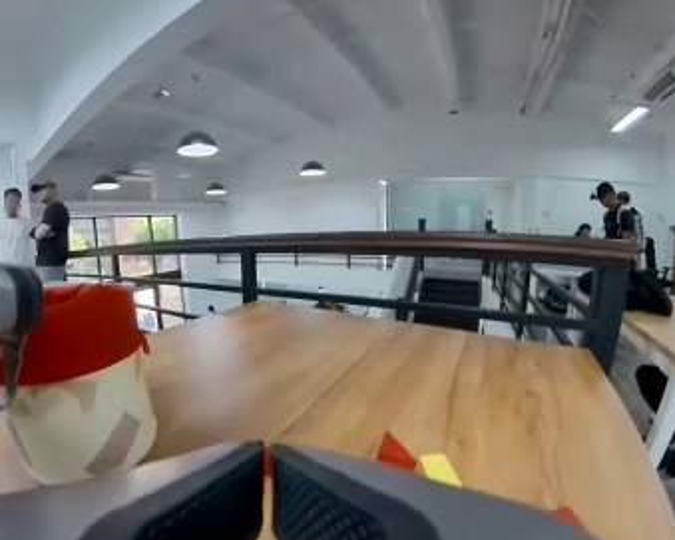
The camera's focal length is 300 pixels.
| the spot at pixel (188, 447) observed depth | 11.5 inches. |
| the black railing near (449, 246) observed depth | 34.9 inches. |
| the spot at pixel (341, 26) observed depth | 122.1 inches. |
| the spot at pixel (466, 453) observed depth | 12.4 inches. |
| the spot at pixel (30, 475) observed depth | 7.0 inches. |
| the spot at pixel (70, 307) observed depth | 7.8 inches. |
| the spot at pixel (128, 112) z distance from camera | 140.2 inches. |
